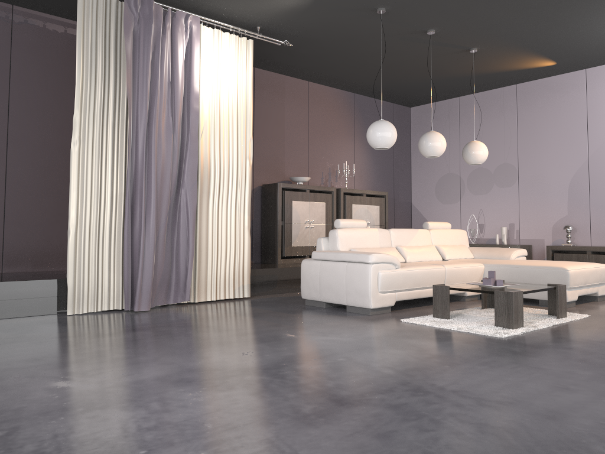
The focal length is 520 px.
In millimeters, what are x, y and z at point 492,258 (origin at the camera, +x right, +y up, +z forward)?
(2269, -686, 6250)

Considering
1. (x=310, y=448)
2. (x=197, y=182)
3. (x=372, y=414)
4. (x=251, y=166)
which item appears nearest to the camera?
(x=310, y=448)

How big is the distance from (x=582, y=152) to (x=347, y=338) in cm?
540

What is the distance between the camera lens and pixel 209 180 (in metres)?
5.39

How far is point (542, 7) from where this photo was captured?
17.4 feet

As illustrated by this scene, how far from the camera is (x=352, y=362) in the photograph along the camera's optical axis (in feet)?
9.38

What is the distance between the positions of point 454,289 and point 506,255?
2.24 m

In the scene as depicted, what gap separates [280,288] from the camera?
6.12 m

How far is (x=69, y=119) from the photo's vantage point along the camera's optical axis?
562cm

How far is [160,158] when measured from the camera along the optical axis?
4.86 meters

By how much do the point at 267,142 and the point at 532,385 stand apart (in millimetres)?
5424

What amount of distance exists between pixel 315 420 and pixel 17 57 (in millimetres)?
5002

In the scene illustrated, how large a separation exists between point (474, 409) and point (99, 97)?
4.00m

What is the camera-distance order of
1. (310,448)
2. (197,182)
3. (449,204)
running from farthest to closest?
1. (449,204)
2. (197,182)
3. (310,448)

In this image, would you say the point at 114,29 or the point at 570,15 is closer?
the point at 114,29

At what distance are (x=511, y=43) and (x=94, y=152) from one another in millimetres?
4897

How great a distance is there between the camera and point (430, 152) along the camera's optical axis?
5.74 meters

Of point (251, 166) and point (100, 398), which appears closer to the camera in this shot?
point (100, 398)

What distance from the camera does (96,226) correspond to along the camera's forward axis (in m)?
4.60

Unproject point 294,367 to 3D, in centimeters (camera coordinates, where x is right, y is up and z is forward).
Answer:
(-4, -87, 275)

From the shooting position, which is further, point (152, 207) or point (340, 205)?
point (340, 205)

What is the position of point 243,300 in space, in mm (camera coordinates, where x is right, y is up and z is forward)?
(-627, -1044, 5527)

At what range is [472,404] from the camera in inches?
85.5
